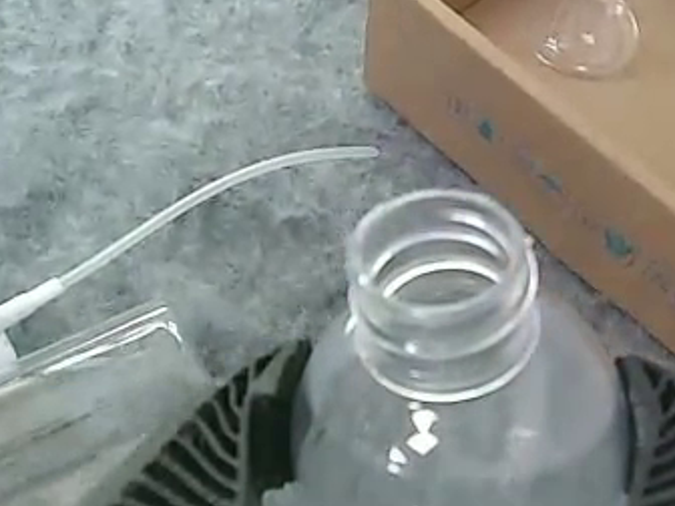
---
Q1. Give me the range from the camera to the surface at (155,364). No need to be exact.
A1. ~24 cm

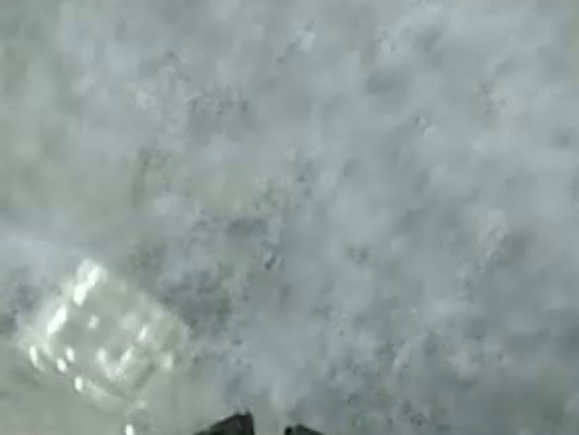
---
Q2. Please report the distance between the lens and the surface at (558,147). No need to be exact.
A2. ~15 cm

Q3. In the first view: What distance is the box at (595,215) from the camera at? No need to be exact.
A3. ~23 cm

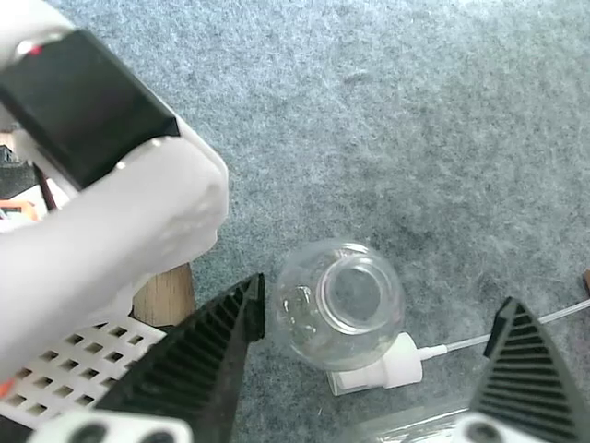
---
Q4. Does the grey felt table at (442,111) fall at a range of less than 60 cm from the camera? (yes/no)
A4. yes

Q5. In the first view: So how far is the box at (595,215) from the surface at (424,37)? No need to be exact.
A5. ~6 cm

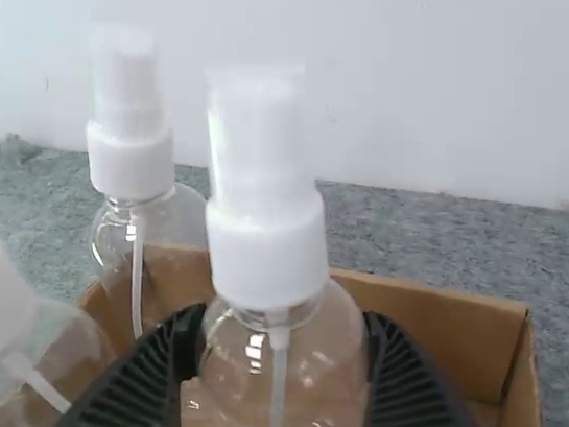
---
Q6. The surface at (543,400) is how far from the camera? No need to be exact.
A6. ~20 cm

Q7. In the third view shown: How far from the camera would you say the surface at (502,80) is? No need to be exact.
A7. ~28 cm

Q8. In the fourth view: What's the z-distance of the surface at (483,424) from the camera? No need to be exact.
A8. ~18 cm

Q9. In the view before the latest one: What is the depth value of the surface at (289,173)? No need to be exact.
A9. ~23 cm

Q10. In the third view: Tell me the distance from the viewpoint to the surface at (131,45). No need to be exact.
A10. ~24 cm

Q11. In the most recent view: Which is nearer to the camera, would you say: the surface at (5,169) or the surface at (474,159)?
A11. the surface at (474,159)

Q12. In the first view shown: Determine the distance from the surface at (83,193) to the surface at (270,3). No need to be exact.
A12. ~9 cm

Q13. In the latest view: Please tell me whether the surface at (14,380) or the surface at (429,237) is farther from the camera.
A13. the surface at (429,237)

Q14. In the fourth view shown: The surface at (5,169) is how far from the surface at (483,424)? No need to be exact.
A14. ~40 cm

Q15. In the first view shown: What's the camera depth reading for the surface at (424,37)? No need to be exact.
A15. ~23 cm

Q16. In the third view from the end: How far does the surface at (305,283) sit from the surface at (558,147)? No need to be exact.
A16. ~5 cm

